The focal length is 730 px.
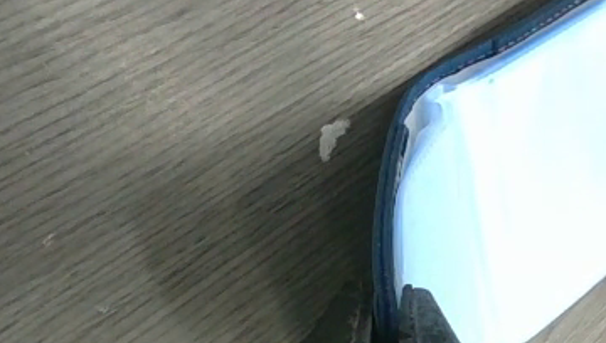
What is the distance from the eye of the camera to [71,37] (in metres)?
0.125

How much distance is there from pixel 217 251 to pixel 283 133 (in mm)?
28

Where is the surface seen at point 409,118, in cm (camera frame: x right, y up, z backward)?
(2.6, 1.3, -17.4)

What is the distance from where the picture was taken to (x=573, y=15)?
196mm

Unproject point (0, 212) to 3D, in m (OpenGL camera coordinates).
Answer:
(-0.049, -0.007, -0.126)

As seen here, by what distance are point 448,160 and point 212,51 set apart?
0.069 meters

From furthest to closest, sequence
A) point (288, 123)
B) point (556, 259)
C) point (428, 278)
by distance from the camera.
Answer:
point (556, 259), point (428, 278), point (288, 123)

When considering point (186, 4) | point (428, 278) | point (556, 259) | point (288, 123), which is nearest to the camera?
point (186, 4)

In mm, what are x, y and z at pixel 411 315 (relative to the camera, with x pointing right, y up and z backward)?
(18, -24, -120)

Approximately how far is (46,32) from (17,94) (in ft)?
0.036

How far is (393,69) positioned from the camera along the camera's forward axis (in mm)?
171

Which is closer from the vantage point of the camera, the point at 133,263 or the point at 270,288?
the point at 133,263

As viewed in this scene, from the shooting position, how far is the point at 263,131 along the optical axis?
153 millimetres

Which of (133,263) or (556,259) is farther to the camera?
(556,259)

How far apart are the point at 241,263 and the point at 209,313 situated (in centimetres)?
1.3

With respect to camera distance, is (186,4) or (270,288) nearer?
(186,4)

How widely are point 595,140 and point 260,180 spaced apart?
0.116 metres

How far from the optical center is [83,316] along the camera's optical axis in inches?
5.49

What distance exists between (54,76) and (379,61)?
7.2cm

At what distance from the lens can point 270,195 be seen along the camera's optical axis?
159 millimetres

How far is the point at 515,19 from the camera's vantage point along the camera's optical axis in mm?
193

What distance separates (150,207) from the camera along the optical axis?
142mm

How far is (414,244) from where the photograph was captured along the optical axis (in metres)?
0.179
